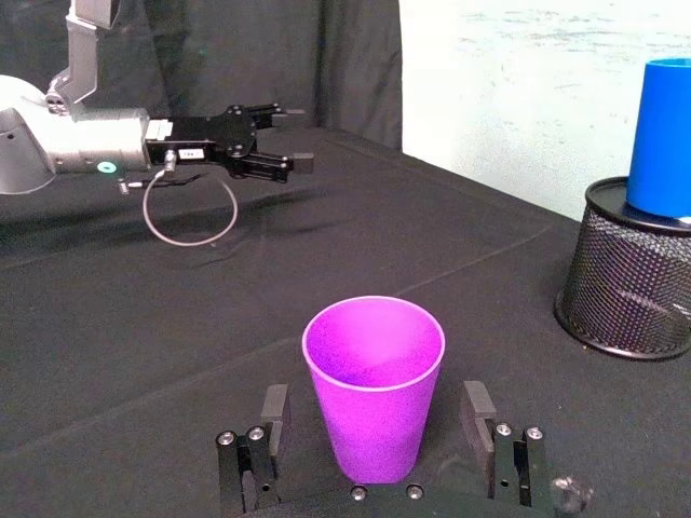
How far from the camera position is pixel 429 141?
3.605 ft

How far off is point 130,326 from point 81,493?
14.3 cm

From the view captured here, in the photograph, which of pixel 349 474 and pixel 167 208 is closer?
pixel 349 474

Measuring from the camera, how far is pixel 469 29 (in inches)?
34.27

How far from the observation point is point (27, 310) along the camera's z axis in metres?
0.368

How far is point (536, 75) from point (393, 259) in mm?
565

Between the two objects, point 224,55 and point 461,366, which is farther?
point 224,55

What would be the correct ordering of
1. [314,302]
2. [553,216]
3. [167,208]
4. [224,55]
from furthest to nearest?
[224,55], [167,208], [553,216], [314,302]

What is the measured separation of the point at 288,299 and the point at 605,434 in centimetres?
24.1

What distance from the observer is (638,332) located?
27.5cm

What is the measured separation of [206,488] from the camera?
219mm

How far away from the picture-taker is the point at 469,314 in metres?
0.335

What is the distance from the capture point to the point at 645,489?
207mm

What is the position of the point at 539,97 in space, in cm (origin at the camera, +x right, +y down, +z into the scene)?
(35.4, -29.6, 76.9)

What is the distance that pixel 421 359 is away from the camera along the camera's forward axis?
0.216 meters

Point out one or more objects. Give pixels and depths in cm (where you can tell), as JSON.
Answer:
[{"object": "small white label", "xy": [160, 131], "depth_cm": 38.7}, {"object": "purple cup", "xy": [375, 387]}]

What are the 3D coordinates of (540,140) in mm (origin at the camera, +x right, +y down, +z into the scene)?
(367, -223, 792)

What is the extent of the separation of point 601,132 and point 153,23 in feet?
2.500
